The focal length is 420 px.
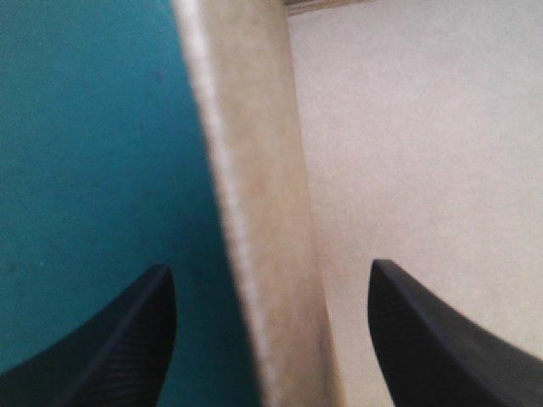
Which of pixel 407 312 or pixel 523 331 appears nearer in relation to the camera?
pixel 407 312

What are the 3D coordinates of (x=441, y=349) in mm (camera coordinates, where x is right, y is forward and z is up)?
(31, 76, -30)

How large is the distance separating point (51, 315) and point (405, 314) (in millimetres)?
124

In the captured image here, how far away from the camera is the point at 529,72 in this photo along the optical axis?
0.136 metres

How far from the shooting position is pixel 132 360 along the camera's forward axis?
8.8 centimetres

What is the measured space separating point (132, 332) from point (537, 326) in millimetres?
140

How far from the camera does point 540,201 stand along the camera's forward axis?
14.4 cm

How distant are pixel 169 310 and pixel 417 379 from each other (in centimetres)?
6.3

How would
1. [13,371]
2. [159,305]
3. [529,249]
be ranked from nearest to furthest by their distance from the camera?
[13,371]
[159,305]
[529,249]

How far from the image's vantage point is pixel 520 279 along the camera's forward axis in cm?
14.8

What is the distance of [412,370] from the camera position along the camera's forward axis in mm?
89

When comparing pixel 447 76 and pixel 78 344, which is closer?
pixel 78 344

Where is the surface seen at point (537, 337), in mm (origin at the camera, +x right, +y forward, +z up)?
(96, 151, -55)

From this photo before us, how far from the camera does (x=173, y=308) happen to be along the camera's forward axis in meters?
0.118

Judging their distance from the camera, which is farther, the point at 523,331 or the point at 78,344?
the point at 523,331

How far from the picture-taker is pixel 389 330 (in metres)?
0.102

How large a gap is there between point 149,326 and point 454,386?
0.064 m

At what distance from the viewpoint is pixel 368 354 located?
0.515 ft

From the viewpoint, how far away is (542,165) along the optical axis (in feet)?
0.464

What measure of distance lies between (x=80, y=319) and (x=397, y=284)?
0.369 feet

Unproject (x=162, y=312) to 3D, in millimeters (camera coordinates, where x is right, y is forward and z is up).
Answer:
(-27, 107, -33)

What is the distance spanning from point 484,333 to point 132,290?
0.075 m

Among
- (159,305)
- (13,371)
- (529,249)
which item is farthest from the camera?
(529,249)
